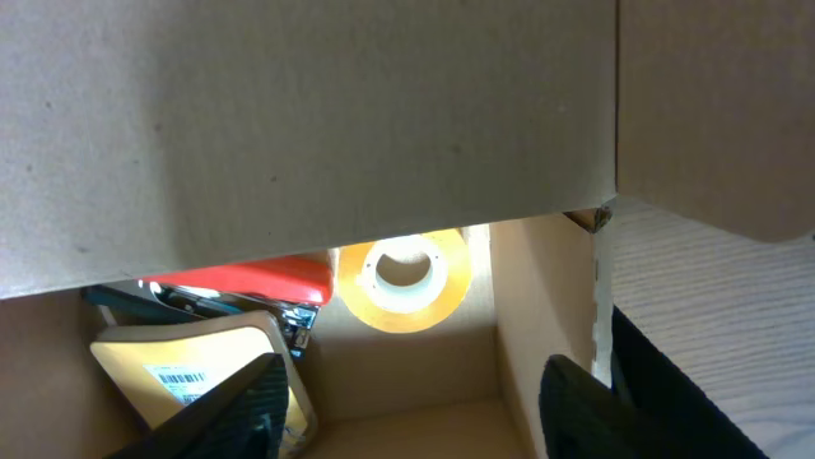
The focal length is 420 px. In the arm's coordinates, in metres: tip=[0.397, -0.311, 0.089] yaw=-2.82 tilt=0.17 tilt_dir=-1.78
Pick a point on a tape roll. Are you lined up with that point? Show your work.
Tape roll: at (400, 310)
Where the gripper would land: (390, 249)
Offset right in the image ≈ 0.004 m
Offset up in the image ≈ -0.027 m
Image right, in the arm's axes = (cos(yaw), sin(yaw)) = (cos(-2.82), sin(-2.82)) = (-0.949, -0.316)
Image up, in the arm's axes = (-sin(yaw), cos(yaw)) = (0.316, -0.949)
Move = offset right × image right + offset up × image up = 0.004 × (-0.949, -0.316) + (-0.027) × (0.316, -0.949) = (-0.012, 0.024) m
Target = tip + move = (0.397, -0.311) + (-0.012, 0.024) = (0.385, -0.287) m
Distance to move = √((-0.012)² + 0.024²) = 0.027 m
Lined up (within 0.02 m)? 0.027 ≥ 0.02, so no
